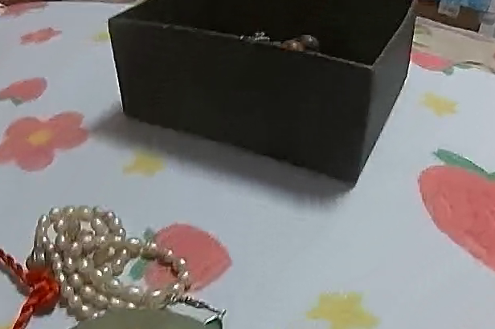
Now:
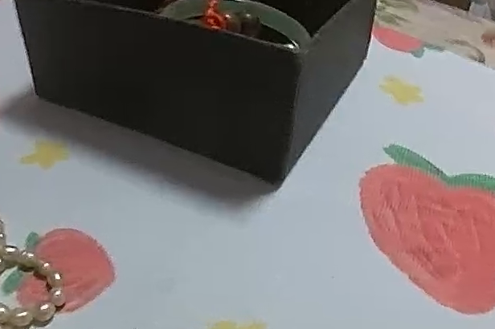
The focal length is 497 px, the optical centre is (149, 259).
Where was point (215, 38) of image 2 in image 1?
[300, 59]
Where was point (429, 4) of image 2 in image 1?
[441, 28]
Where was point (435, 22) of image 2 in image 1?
[448, 45]
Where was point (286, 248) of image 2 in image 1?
[368, 234]
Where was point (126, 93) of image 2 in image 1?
[216, 110]
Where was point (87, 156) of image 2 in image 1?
[184, 166]
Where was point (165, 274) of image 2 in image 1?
[273, 258]
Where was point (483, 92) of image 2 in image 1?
out of view
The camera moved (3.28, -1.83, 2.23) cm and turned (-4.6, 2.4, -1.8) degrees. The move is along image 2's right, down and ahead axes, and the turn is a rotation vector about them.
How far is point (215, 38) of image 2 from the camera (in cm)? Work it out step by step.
Match in image 1: (300, 59)
Lens distortion: too large to triangulate
Estimated depth: about 14.7 cm
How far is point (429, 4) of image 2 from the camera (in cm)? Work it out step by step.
Match in image 1: (441, 28)
Lens distortion: too large to triangulate
Estimated depth: about 97.8 cm
